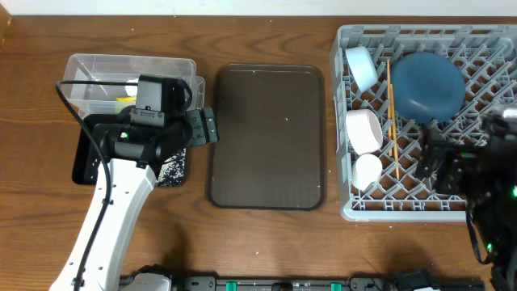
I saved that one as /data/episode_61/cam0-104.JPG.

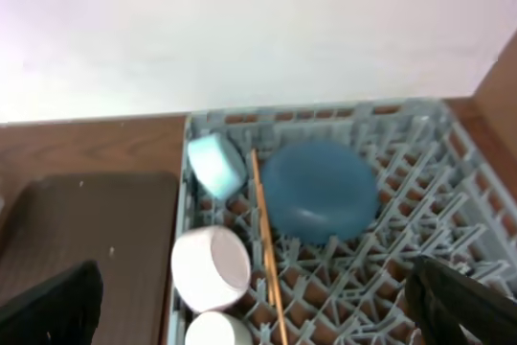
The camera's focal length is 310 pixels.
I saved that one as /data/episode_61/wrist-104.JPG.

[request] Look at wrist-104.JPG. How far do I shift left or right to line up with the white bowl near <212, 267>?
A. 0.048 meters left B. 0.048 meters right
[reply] A.
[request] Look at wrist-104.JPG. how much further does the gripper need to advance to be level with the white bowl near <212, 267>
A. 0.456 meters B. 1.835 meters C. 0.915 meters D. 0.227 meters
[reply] D.
